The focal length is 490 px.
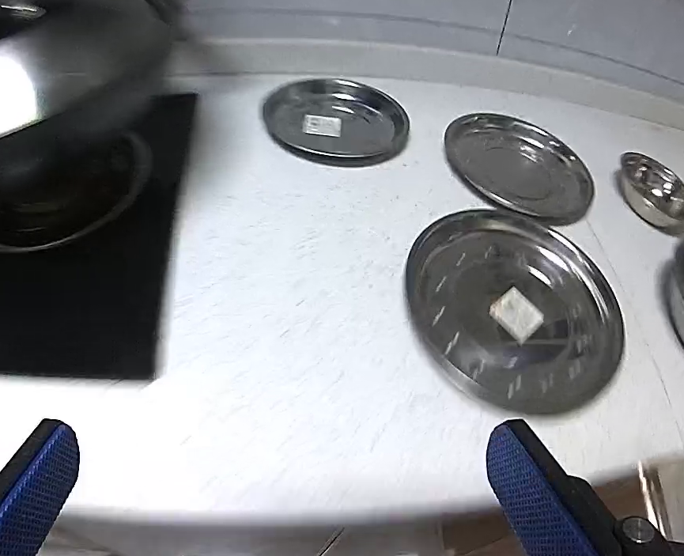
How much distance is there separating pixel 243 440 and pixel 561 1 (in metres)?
0.71

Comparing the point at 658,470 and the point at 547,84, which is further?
the point at 547,84

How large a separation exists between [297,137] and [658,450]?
19.17 inches

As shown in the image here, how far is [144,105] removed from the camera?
14.19 inches

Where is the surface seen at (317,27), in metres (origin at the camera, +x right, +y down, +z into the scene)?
(-0.025, -0.340, 0.600)

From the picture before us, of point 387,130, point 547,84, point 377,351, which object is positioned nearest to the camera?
point 377,351

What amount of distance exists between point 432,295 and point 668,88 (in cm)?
71.5

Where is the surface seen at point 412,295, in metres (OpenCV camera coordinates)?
(0.057, 0.014, 0.394)

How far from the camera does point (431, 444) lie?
33.1cm

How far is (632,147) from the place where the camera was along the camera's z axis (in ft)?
2.14

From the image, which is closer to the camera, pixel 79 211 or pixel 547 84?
pixel 79 211

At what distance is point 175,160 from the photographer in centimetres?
48.6

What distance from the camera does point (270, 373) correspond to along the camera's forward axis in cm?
35.0

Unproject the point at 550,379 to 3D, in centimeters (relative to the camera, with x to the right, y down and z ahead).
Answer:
(17.5, 8.2, 37.3)

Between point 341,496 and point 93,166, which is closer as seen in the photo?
point 341,496

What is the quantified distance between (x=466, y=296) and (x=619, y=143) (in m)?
0.46

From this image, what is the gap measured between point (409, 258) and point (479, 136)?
0.25 m

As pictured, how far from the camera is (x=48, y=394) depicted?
30.9cm

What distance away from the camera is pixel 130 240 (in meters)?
0.41

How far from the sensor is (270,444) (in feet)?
1.03

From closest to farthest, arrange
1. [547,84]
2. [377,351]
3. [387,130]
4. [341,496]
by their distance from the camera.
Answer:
[341,496], [377,351], [387,130], [547,84]

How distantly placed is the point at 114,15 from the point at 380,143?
0.32 metres

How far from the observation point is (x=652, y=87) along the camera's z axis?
27.68 inches
